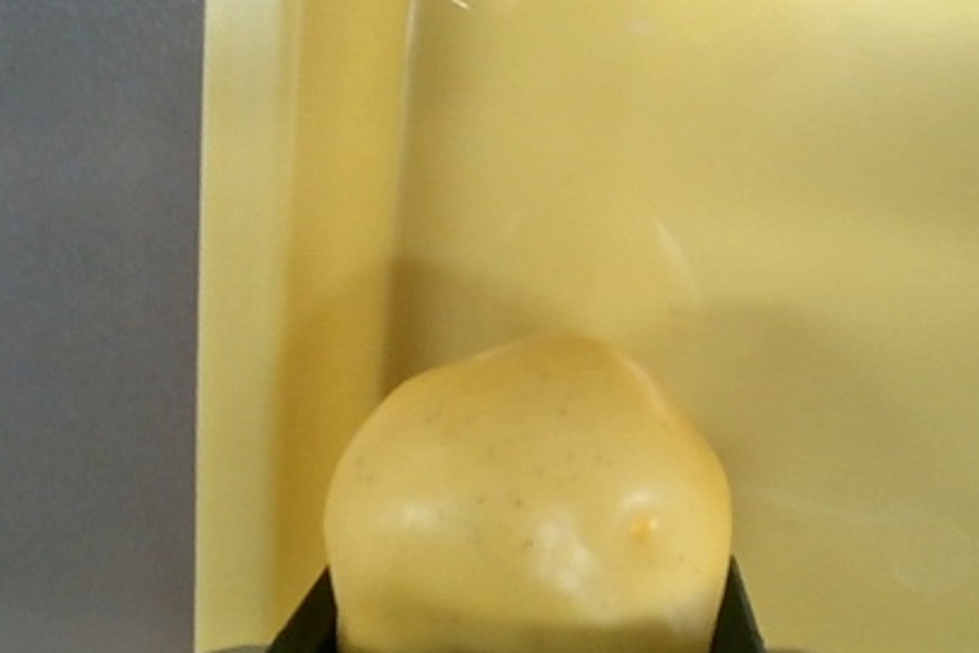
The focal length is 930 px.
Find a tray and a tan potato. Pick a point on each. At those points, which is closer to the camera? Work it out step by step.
Tray: pixel (968, 306), depth ≈ 16.7 cm
Tan potato: pixel (529, 534), depth ≈ 11.5 cm
Depths: 11.5 < 16.7
Closer: tan potato
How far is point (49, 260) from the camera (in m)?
0.182
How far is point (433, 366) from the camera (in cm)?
18.4
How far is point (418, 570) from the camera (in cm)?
11.6
